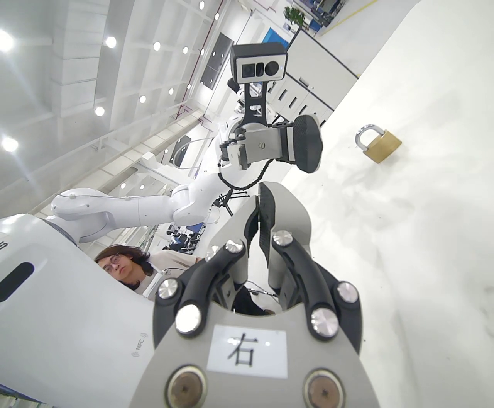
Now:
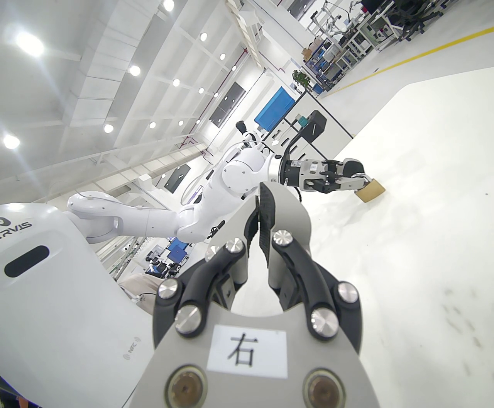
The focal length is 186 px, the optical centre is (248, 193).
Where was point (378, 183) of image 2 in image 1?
[392, 136]
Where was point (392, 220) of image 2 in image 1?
[412, 185]
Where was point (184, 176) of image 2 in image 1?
[187, 148]
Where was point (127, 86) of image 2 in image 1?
[106, 61]
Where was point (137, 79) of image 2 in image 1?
[115, 51]
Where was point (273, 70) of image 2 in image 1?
[261, 11]
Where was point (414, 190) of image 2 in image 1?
[442, 142]
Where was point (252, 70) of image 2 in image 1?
[237, 16]
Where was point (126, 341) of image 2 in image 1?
[132, 338]
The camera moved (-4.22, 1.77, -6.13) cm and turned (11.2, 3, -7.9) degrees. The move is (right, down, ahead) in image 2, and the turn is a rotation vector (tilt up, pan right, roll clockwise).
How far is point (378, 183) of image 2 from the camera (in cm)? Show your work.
Same point in image 1: (392, 136)
Lens distortion: small
Corrected for the turn = (392, 136) rotated by (-11.2, -3, 7.9) degrees = (377, 193)
Shift in y = 193 - 183 = 10 px
Pixels from centre = 193 - 193 = 0 px
Depth = (focal length × move down - pixels from centre × move ahead) / shift = (186 × 1.77 - 0 × (-6.13)) / 10 = (329.22 - 0) / 10 = 329.22 / 10 = 32.9 cm
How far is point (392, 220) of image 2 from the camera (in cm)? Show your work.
Same point in image 1: (412, 185)
Lens distortion: too large to triangulate
Depth by eye ≈ 28.3 cm
